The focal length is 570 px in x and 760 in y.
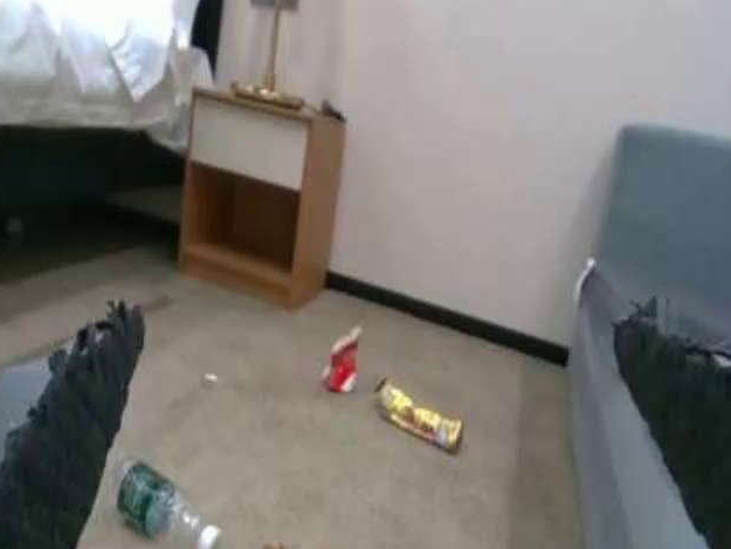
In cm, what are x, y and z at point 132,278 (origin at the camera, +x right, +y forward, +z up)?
(-69.8, 167.1, -0.9)

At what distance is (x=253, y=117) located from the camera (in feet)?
5.49

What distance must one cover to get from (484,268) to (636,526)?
4.381ft

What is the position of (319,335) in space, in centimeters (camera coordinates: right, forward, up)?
(-13.1, 161.2, -13.1)

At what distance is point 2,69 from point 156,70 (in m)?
0.42

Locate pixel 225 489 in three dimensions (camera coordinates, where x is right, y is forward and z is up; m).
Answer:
(-0.231, 0.911, -0.266)

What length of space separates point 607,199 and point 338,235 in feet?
2.80

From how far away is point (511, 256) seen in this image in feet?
6.13

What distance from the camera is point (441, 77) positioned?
1.88m

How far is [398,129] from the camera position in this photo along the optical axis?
192.8cm

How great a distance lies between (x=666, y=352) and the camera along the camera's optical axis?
0.11 meters

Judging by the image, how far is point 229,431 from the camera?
1.07m

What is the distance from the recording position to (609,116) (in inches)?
69.01

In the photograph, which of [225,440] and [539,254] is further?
[539,254]

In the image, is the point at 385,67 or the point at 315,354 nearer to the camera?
the point at 315,354

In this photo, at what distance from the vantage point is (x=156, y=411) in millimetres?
1064

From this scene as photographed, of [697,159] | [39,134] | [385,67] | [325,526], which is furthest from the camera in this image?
[385,67]

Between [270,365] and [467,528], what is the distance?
1.911 ft

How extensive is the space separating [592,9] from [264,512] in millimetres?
1458

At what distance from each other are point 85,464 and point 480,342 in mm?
1858

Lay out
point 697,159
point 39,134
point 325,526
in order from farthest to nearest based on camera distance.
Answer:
point 697,159
point 39,134
point 325,526

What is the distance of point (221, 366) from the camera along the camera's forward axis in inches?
51.28
